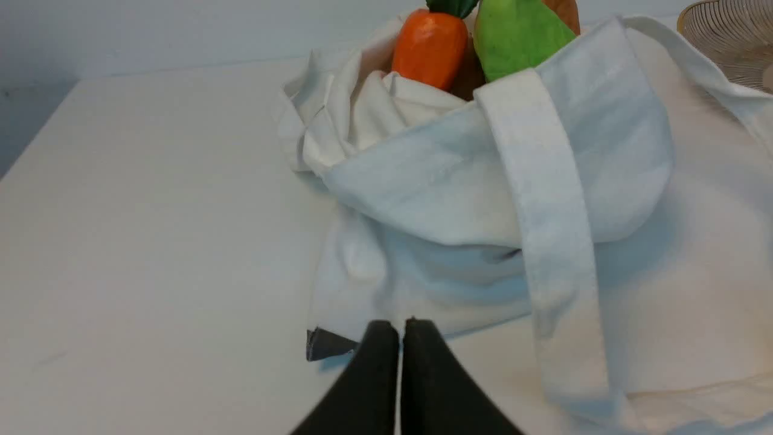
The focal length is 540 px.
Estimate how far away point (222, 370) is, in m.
0.276
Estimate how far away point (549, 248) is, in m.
0.207
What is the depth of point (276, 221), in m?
0.363
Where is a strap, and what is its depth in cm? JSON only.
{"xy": [544, 211], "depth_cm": 20.4}
